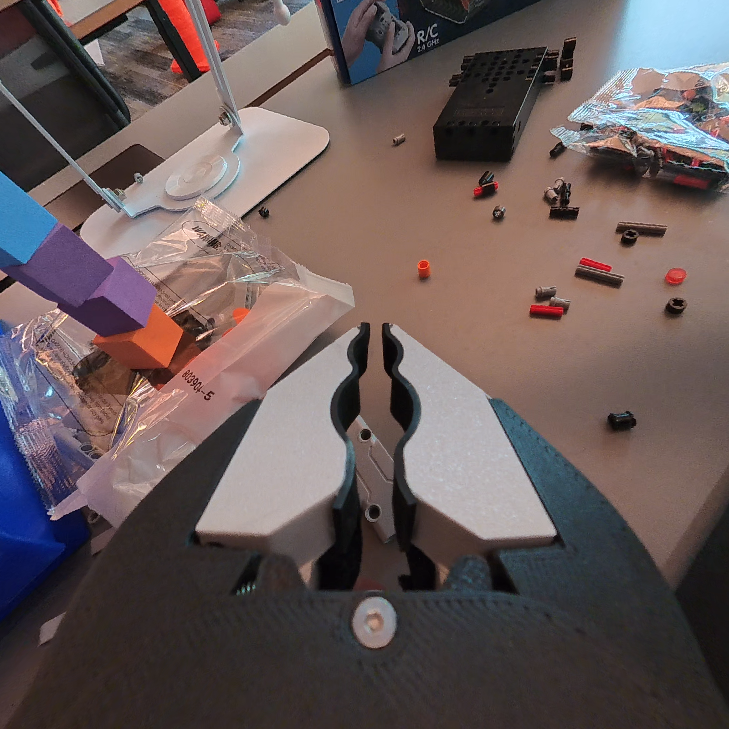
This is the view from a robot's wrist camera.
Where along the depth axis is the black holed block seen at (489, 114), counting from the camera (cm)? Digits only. 25.4
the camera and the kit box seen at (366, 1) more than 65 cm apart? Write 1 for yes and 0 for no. 0
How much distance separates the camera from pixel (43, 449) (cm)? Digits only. 19.5
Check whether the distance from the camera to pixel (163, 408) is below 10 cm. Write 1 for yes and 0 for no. 0
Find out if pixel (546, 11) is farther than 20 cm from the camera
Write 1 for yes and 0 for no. 1
